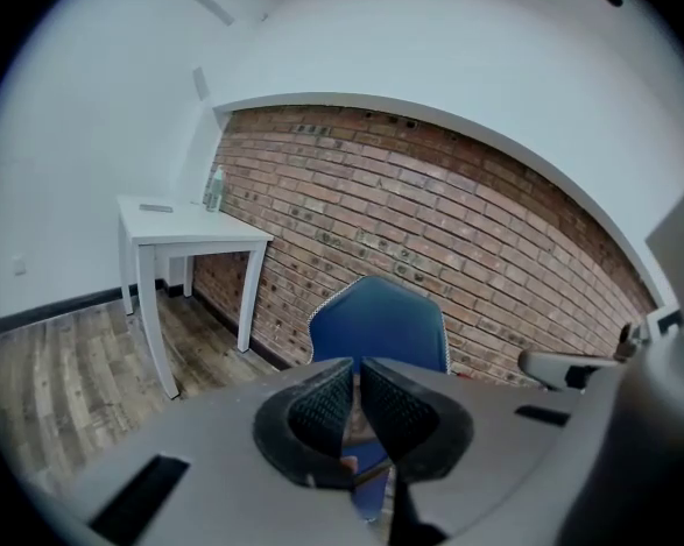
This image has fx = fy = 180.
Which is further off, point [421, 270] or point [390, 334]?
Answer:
point [421, 270]
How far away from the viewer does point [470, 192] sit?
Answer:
approximately 52.1 cm
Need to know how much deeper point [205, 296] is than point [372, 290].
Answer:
approximately 61.8 cm
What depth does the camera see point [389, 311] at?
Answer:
approximately 51.3 cm
